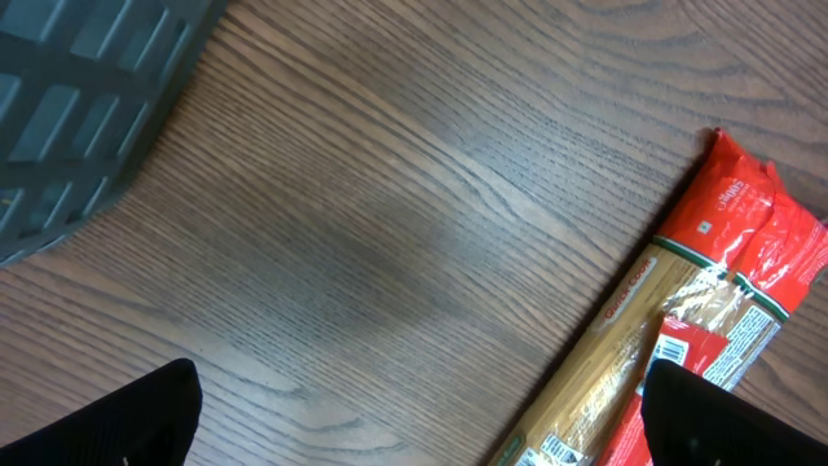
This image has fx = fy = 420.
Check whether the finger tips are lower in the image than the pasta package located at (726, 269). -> Yes.
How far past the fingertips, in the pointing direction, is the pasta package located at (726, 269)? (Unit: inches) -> 4 inches.
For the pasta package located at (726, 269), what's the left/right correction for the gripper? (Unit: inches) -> 6 inches right or so.
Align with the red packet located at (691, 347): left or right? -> right
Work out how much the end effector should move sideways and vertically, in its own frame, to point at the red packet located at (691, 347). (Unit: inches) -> Go 5 inches right and 3 inches down.
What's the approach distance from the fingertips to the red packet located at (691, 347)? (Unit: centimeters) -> The red packet located at (691, 347): 9 centimeters.
